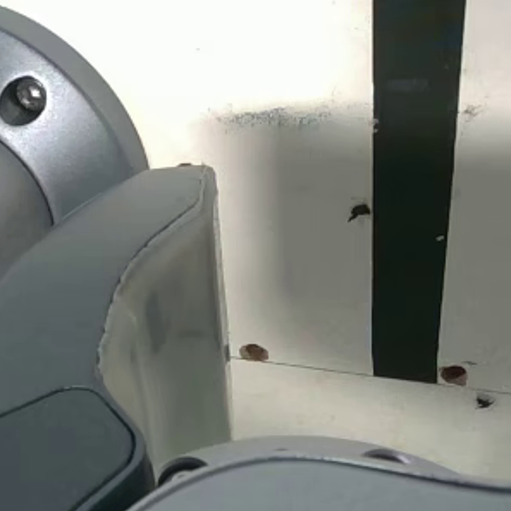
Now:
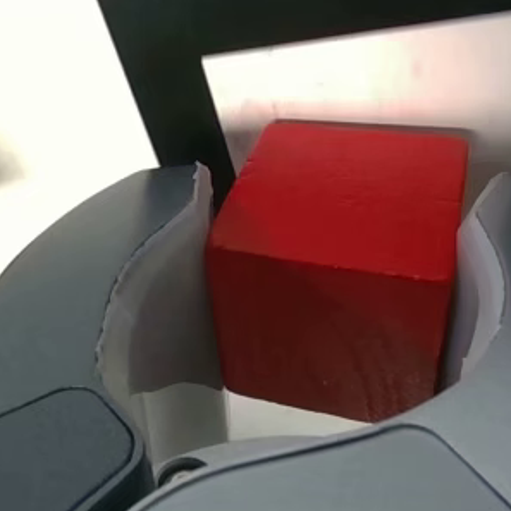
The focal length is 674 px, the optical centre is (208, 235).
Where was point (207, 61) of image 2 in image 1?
out of view
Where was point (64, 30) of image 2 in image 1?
out of view
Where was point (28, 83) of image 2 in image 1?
out of view
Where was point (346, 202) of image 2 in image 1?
out of view
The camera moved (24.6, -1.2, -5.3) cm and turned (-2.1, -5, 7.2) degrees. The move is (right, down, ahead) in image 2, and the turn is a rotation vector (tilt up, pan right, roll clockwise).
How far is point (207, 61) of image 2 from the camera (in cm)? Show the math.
In image 1: out of view, so can't triangulate
Depth by eye: about 13.8 cm
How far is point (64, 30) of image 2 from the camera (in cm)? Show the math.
In image 1: out of view, so can't triangulate
Depth by eye: about 14.2 cm
